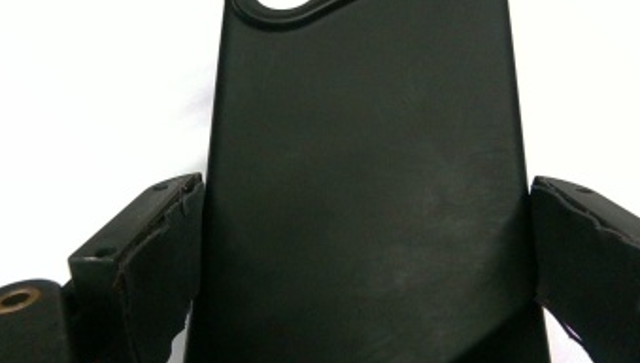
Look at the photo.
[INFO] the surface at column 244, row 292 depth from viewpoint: 8.1 centimetres
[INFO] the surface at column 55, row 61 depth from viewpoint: 21.3 centimetres
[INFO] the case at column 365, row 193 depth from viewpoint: 8.5 centimetres
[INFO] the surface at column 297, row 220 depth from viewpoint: 8.4 centimetres
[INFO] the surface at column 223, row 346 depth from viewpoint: 7.8 centimetres
